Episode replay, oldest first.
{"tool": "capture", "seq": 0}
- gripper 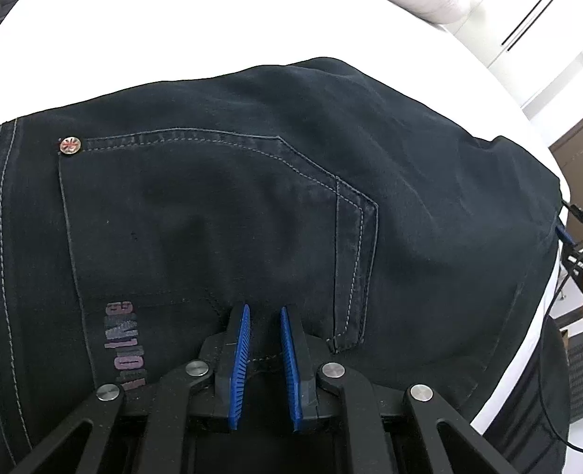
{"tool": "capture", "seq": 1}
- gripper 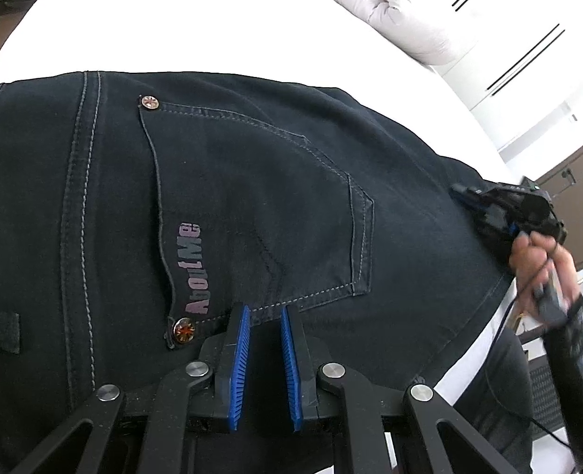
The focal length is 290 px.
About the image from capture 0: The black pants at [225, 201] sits 0.142 m from the camera.
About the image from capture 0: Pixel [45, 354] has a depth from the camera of 0.080 m.
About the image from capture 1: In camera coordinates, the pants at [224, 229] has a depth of 0.147 m.
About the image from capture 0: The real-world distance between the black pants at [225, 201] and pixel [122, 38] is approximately 0.239 m.
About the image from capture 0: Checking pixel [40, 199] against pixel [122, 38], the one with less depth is pixel [40, 199].
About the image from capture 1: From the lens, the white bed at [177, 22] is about 0.280 m away.
